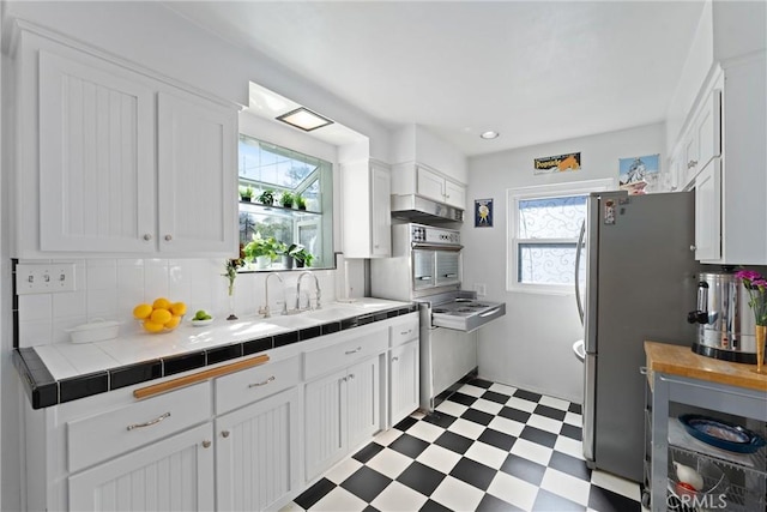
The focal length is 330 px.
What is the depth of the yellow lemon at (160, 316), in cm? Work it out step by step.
Edge pixels: (149, 317), (172, 317)
Real size ≈ 11.0 cm
Size in the image = 172 − 149 = 23 px
Distance from the camera = focal length × real size ÷ size in the image = 330 × 11.0 ÷ 23 = 157.8 cm
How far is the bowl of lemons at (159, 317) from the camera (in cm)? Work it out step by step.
Edge pixels: (135, 319), (185, 304)
Real size ≈ 25.1 cm
Size in the image = √((185 − 135)² + (319 − 304)²) = 52 px
Distance from the camera = focal length × real size ÷ size in the image = 330 × 25.1 ÷ 52 = 159.3 cm
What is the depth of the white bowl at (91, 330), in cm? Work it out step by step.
Edge pixels: (68, 335), (121, 327)
Real size ≈ 23.5 cm
Size in the image = √((121 − 68)² + (335 − 327)²) = 54 px
Distance from the camera = focal length × real size ÷ size in the image = 330 × 23.5 ÷ 54 = 143.6 cm
